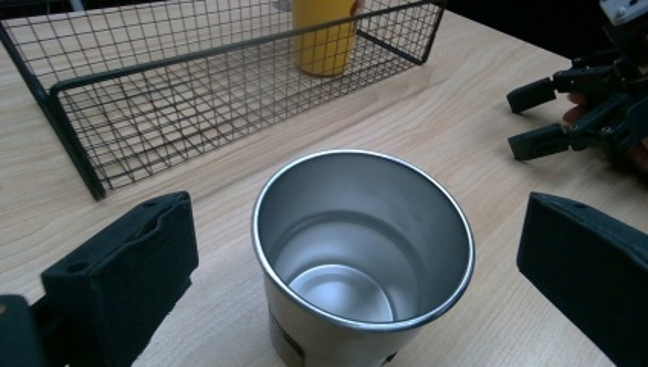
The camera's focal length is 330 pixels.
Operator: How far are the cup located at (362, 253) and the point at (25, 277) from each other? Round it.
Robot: The cup located at (362, 253) and the point at (25, 277) are 18 centimetres apart.
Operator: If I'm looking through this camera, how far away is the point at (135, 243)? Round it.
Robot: Along the camera's viewing axis, the point at (135, 243) is 6 centimetres out.
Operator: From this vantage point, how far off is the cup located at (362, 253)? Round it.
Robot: The cup located at (362, 253) lies at roughly 18 centimetres from the camera.
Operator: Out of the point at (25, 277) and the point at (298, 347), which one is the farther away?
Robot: When the point at (25, 277) and the point at (298, 347) are compared by camera distance, the farther is the point at (25, 277).
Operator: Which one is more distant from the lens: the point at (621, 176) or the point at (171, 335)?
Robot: Between the point at (621, 176) and the point at (171, 335), the greater distance from the camera belongs to the point at (621, 176).
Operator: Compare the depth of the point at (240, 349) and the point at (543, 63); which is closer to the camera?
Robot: Out of the point at (240, 349) and the point at (543, 63), closest to the camera is the point at (240, 349).
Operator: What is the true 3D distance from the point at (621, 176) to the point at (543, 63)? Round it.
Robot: Straight-line distance, the point at (621, 176) to the point at (543, 63): 23 centimetres.
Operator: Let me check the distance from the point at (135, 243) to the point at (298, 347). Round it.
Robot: Measured in 3D, the distance from the point at (135, 243) to the point at (298, 347) is 9 centimetres.
